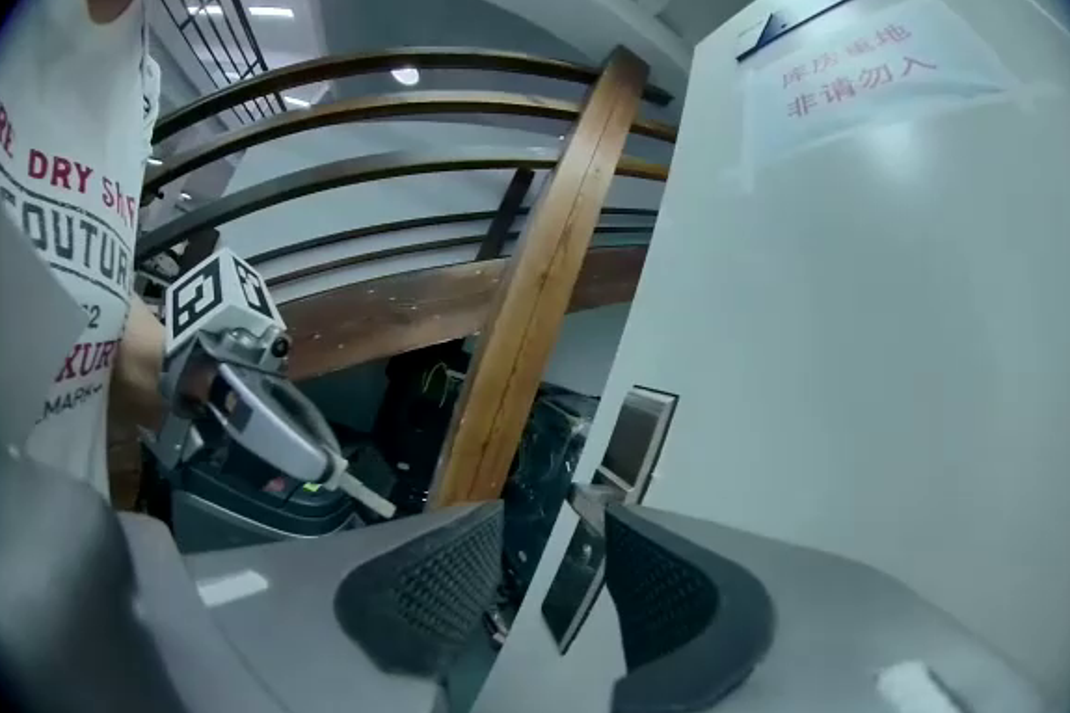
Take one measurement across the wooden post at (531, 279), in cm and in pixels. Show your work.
Physical size ≈ 17.0 cm
Edges: (506, 270), (570, 294)
Size in the image = √((570 - 506)² + (294 - 270)²) = 68 px
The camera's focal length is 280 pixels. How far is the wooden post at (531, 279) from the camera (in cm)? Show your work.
Distance = focal length · physical size / size in the image = 280 · 17.0 / 68 = 70.0 cm
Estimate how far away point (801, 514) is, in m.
0.137
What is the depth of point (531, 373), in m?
0.678
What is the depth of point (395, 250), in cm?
180.1
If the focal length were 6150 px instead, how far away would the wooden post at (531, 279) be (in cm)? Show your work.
Distance = focal length · physical size / size in the image = 6150 · 17.0 / 68 = 1537.5 cm
